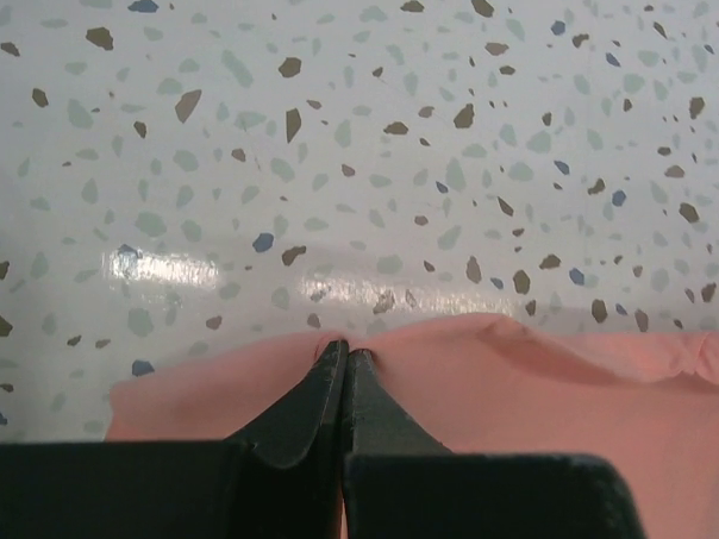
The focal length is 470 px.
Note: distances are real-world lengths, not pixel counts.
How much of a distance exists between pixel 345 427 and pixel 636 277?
0.372 m

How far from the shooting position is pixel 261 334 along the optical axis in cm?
31.7

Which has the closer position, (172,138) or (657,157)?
(172,138)

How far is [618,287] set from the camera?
1.213 feet

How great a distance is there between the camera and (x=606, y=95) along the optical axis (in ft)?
1.299

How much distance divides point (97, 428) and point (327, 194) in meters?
0.215

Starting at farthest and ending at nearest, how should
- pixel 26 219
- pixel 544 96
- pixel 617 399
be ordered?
pixel 544 96 > pixel 617 399 > pixel 26 219

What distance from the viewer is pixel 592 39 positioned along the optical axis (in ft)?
1.320

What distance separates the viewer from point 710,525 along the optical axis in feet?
1.113

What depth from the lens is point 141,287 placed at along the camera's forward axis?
0.308 metres

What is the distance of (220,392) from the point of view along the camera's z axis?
0.963 feet

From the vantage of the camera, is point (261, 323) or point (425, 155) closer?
point (261, 323)

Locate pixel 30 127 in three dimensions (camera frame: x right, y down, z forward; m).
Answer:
(-0.217, -0.093, 0.311)

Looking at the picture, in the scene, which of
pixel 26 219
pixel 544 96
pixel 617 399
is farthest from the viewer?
pixel 544 96

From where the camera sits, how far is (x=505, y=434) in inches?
12.28

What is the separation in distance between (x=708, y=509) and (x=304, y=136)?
417mm

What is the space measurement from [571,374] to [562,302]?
0.203 ft

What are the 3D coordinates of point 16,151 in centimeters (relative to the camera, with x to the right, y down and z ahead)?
(-22.4, -7.7, 30.8)

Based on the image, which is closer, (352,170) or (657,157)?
(352,170)

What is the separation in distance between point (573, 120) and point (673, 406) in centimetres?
24.0

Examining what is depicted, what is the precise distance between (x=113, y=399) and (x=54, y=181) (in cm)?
14.8

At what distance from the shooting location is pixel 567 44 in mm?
397

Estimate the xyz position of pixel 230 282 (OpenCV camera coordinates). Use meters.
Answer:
(-0.088, 0.009, 0.318)
